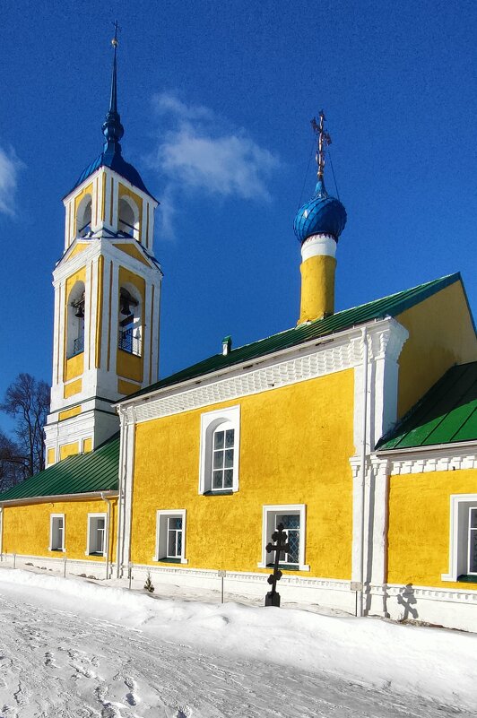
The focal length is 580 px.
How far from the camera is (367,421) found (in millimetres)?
9203

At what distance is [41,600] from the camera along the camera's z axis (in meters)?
11.3

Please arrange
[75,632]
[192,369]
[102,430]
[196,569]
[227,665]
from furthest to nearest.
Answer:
[102,430] > [192,369] > [196,569] > [75,632] > [227,665]

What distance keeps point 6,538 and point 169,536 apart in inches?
356

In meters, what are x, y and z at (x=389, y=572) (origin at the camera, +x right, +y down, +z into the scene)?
(2.22, 3.13, 8.55)

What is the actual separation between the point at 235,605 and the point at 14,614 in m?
3.96

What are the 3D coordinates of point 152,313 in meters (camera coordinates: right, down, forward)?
(-3.06, -1.63, 20.83)

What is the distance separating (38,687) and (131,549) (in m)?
8.63

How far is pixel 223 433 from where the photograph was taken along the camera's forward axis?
12086mm

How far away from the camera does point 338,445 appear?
9.55 metres

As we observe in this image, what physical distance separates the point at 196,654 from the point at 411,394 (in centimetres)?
557

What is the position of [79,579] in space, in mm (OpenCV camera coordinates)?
(-3637, 5040, 13312)

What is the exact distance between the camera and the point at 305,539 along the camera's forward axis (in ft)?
32.0

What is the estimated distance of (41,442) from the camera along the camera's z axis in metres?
36.2

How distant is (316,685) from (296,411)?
538cm

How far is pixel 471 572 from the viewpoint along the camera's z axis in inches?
313

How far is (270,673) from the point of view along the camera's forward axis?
584 centimetres

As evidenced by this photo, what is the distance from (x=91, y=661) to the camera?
618 centimetres

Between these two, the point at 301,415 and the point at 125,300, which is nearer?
the point at 301,415

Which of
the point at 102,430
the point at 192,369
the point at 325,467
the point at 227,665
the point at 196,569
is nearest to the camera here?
the point at 227,665

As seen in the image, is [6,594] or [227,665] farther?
[6,594]

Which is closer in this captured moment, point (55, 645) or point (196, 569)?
point (55, 645)

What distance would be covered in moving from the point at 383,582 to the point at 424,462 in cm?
186
